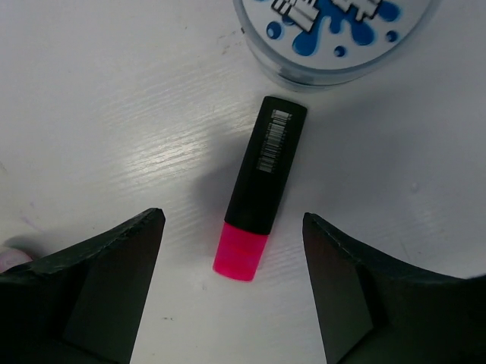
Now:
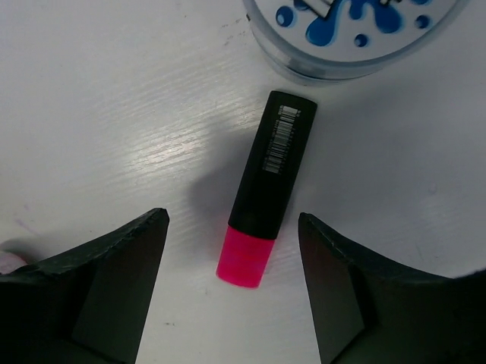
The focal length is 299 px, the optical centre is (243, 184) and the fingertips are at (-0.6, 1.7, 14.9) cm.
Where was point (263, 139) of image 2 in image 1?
[257, 141]
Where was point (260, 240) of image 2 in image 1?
[255, 235]
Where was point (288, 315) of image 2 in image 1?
[280, 309]
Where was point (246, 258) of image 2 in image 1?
[241, 253]
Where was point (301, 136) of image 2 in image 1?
[293, 138]
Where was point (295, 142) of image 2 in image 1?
[287, 143]
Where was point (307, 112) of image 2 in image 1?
[297, 116]
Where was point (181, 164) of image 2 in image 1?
[181, 165]
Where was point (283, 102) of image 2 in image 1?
[276, 107]
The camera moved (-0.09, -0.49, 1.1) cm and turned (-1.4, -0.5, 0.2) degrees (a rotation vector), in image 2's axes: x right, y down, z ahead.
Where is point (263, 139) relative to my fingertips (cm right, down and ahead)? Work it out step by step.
Match in image 1: (257, 141)
Lens distortion: small
Corrected for the turn = (257, 141) rotated by (1.4, 0.5, -0.2) degrees = (260, 133)
Parallax in y = 133 − 139 = -6 px, too small to triangulate
Estimated depth ≈ 14.6 cm
Right of the camera = (x − centre x) × depth / focal length = (263 − 243) × 14.6 / 299 = 1.0 cm
Down from the camera = (y − centre y) × depth / focal length = (139 − 184) × 14.6 / 299 = -2.2 cm
Offset = (right, down, depth) − fingertips = (1.0, -2.2, 14.6) − (-0.6, 1.7, 14.9) = (1.6, -3.9, -0.3) cm
If I closed now, would that point be between the fingertips? no
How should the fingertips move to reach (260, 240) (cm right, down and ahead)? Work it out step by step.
Match in image 1: (255, 235)
Lens distortion: small
Corrected for the turn = (255, 235) rotated by (1.4, 0.5, -0.2) degrees = (258, 227)
Parallax in y = 227 − 240 = -13 px
Pixels from centre = 227 − 184 = 43 px
Depth = (focal length × move down − pixels from centre × move ahead) / parallax = (299 × (-0.49) − 43 × 1.1) / (-13) = (-146.51 − 47.3) / (-13) = -193.81 / (-13) = 14.9 cm
Right of the camera = (x − centre x) × depth / focal length = (260 − 243) × 14.9 / 299 = 0.8 cm
Down from the camera = (y − centre y) × depth / focal length = (240 − 184) × 14.9 / 299 = 2.8 cm
Offset = (right, down, depth) − fingertips = (0.8, 2.8, 14.9) − (-0.6, 1.7, 14.9) = (1.4, 1.1, 0.0) cm
If I closed now, would that point be between the fingertips? yes
